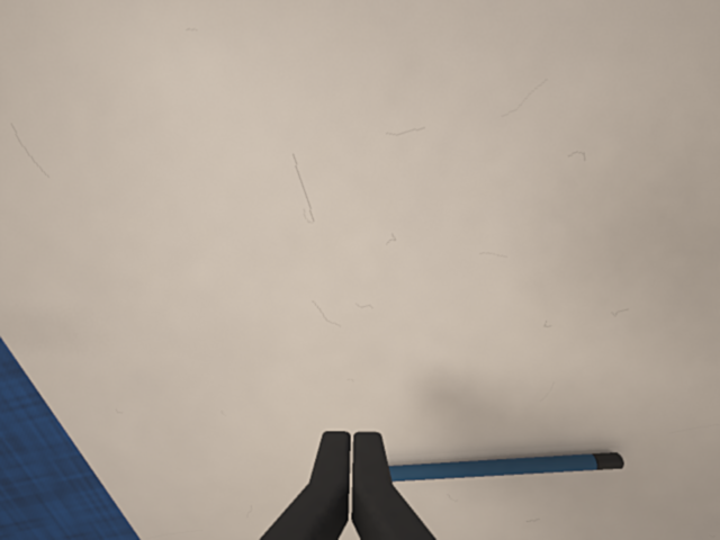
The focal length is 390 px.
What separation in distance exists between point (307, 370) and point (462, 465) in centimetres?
9.3

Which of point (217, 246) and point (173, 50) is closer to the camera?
point (173, 50)

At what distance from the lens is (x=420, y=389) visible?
7.32 inches

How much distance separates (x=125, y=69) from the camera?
0.469 ft

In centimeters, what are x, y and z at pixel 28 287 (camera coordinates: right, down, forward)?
(-15.0, 0.8, 17.4)

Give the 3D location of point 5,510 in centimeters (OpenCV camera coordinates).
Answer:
(-20.9, 14.1, 22.7)

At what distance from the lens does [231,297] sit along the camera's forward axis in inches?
6.80

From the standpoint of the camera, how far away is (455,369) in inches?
7.15

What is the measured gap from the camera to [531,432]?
0.192 m

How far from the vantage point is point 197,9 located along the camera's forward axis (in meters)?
0.136

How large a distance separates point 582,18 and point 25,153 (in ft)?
0.706

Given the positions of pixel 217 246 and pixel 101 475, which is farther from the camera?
pixel 101 475

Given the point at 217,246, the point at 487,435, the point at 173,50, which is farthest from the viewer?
the point at 487,435

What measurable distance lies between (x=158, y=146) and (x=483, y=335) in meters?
0.158

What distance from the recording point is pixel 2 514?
0.228 meters

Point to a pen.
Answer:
(506, 467)

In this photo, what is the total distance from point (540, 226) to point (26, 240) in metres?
0.218

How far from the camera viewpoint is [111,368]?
0.188 m
